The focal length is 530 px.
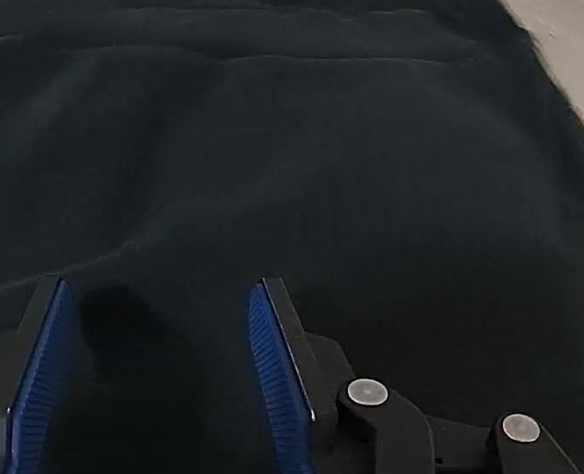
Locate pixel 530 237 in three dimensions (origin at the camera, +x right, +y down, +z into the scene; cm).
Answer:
(9.6, 0.3, 19.9)

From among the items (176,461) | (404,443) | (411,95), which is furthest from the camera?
(411,95)

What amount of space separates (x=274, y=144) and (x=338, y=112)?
0.032 metres

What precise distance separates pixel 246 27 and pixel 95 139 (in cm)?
10.9

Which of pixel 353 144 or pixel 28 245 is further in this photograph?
pixel 353 144

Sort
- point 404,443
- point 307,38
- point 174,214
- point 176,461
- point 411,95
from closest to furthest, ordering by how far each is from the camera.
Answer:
point 404,443 < point 176,461 < point 174,214 < point 411,95 < point 307,38

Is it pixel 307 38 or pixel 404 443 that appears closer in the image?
pixel 404 443

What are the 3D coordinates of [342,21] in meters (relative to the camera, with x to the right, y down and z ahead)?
(0.030, -0.110, 0.264)

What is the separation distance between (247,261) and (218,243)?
0.010 metres

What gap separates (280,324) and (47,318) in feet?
0.145

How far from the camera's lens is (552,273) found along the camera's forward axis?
0.194m

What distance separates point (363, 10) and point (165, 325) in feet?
0.710

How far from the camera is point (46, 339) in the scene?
8.7 centimetres

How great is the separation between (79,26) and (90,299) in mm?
146

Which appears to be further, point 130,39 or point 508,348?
point 130,39

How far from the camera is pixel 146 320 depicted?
13.9cm

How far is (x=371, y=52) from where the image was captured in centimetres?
24.7

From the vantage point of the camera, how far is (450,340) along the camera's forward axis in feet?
0.547

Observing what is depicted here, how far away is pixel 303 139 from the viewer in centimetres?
18.7

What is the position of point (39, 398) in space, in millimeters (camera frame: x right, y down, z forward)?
(-39, 28, 78)

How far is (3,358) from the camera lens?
0.260ft

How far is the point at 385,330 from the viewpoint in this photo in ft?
0.527

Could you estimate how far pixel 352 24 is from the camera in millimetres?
264
